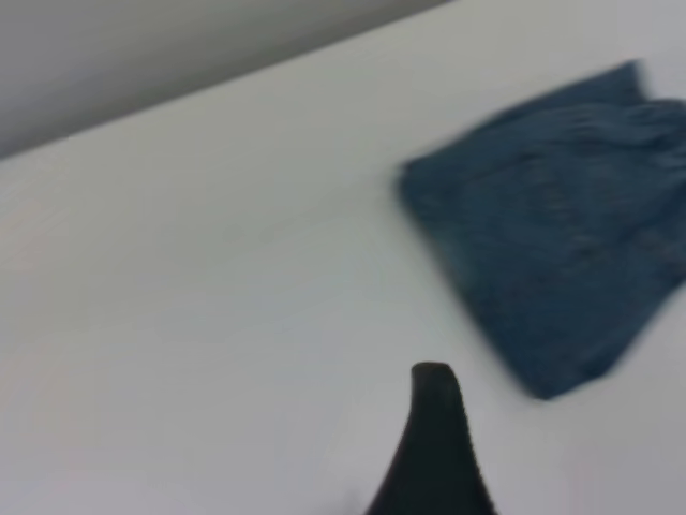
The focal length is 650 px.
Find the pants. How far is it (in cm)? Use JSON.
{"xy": [557, 237], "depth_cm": 56.3}
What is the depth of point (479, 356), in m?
0.58
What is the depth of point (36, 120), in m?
0.73
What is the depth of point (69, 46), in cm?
67.4
